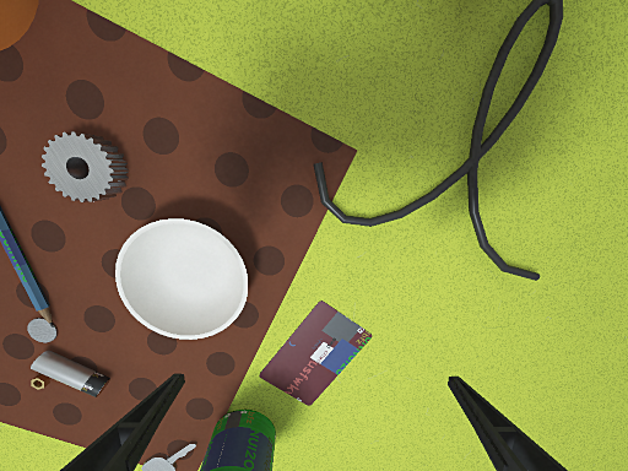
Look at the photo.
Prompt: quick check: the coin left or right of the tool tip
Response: Left

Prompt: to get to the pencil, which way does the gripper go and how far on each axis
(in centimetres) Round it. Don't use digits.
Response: Left: twenty centimetres; up: one centimetre; forward: eight centimetres

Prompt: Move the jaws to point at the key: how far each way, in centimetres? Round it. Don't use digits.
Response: Left: thirteen centimetres; down: seventeen centimetres

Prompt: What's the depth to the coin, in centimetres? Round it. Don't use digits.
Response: Twenty centimetres

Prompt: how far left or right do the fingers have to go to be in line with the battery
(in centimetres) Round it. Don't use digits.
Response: Left: eighteen centimetres

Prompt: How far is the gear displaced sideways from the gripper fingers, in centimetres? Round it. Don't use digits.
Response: Left: fifteen centimetres

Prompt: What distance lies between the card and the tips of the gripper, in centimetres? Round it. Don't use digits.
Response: Twelve centimetres

